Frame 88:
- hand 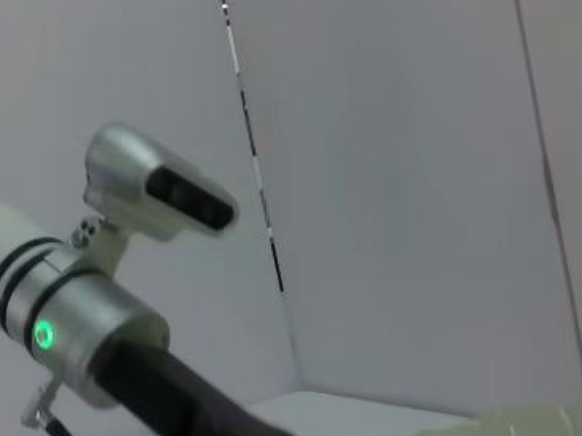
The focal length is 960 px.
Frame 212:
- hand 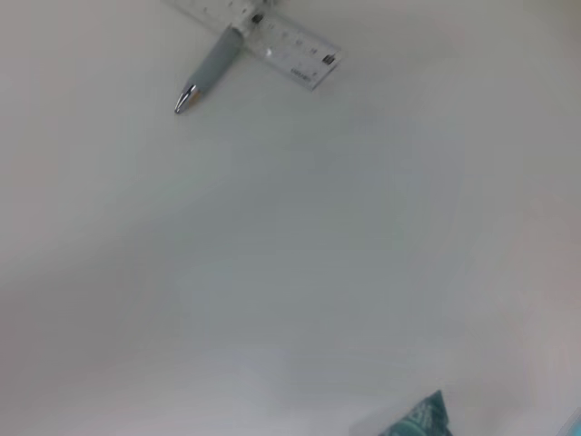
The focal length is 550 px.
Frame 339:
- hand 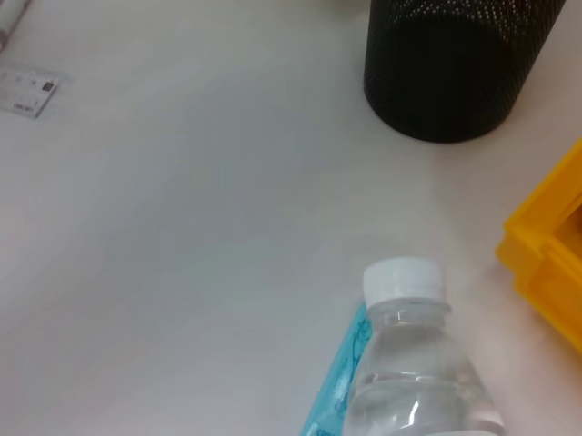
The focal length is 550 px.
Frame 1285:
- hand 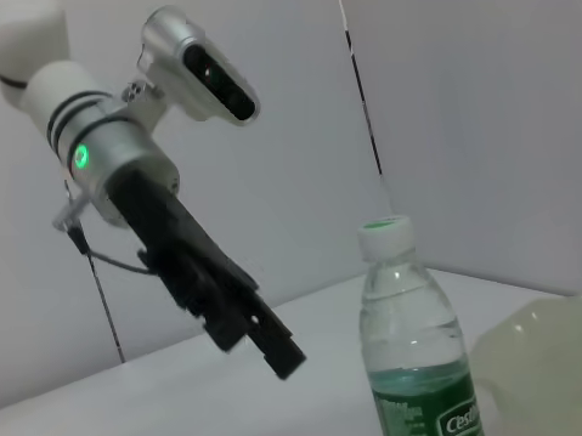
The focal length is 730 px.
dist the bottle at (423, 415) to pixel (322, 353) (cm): 34.4
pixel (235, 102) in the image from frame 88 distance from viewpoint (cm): 103.5
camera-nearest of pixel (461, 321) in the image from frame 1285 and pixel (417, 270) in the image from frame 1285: pixel (417, 270) in the image from frame 1285
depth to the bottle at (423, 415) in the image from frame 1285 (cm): 42.2
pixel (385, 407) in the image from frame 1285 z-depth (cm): 43.6
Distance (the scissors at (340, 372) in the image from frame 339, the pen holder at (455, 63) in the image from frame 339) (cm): 13.5
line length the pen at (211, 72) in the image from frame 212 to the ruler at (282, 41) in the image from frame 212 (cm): 4.3
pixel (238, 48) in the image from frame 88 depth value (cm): 102.4
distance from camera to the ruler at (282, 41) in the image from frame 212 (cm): 29.9
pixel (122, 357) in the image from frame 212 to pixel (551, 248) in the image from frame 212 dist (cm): 19.7
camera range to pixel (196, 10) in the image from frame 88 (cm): 101.4
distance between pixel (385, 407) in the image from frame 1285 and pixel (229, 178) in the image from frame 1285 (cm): 54.3
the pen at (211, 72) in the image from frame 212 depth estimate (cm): 29.3
